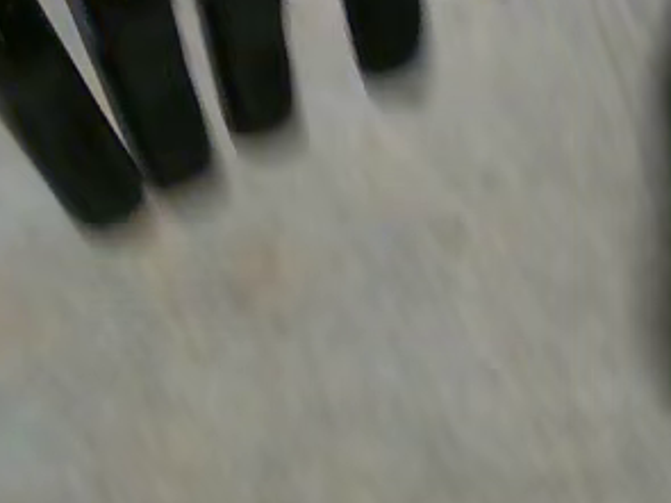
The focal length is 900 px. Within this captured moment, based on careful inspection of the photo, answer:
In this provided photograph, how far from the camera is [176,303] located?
1.654 ft

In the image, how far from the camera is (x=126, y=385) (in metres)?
0.491

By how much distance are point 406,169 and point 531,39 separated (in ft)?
0.381

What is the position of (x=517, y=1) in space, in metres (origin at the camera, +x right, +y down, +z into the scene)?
(0.113, -0.154, 0.563)

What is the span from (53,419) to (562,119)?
13.43 inches

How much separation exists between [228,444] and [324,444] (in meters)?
0.052

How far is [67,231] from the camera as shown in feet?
1.686

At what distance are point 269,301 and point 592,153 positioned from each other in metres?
0.213

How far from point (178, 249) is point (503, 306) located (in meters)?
0.188

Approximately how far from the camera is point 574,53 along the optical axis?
0.555 meters

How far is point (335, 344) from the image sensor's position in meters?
0.501

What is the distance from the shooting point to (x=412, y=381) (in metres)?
0.496

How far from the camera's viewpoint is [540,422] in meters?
0.492

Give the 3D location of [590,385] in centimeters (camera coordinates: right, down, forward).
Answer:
(14.5, 7.7, 49.8)

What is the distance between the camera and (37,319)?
1.638 feet

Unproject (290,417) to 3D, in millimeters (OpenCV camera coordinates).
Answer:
(-25, 92, 488)

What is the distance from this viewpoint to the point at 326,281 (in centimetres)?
51.1

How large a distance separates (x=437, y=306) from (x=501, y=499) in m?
0.114
